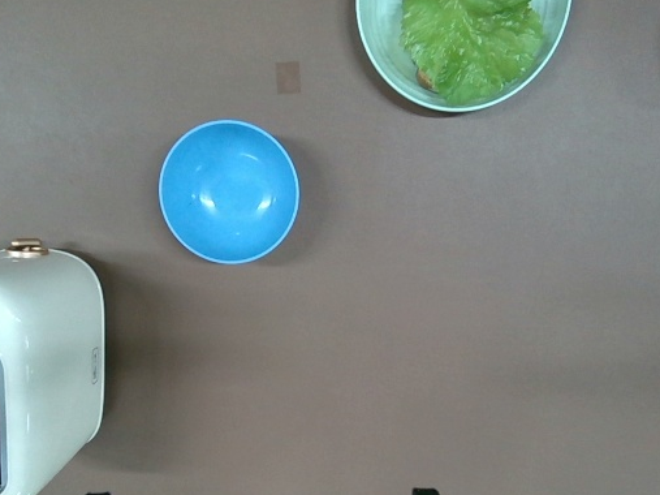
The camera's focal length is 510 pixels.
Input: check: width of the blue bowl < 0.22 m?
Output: Yep.
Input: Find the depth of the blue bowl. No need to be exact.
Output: 0.52 m.
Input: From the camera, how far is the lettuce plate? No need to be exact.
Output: 0.48 m.
